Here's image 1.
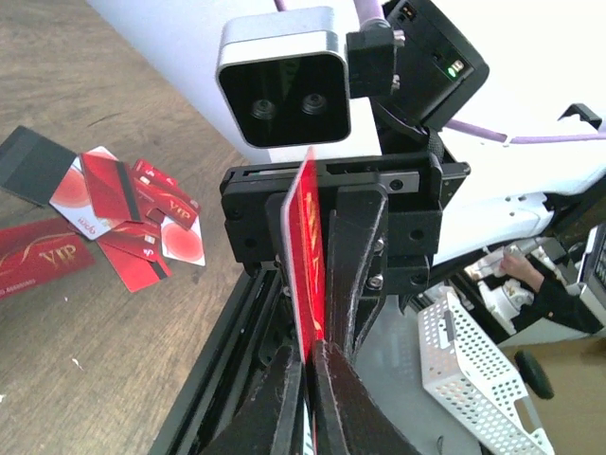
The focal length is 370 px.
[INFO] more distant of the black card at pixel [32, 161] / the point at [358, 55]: the black card at pixel [32, 161]
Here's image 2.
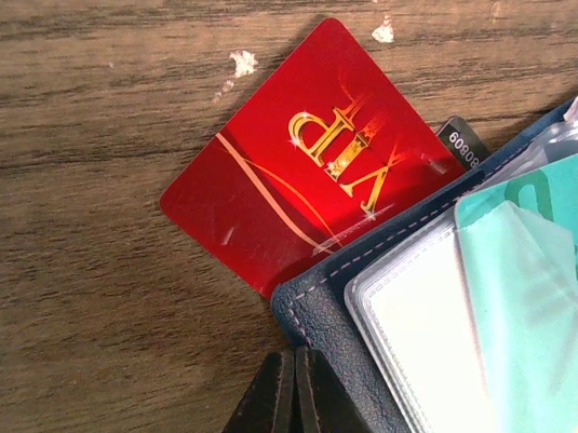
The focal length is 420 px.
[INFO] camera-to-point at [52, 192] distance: 79 millimetres
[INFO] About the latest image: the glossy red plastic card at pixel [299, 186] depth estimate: 92 millimetres
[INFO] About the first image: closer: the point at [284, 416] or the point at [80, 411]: the point at [284, 416]
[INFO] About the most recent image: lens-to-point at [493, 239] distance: 92 millimetres
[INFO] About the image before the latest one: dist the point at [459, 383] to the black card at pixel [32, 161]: 654 millimetres
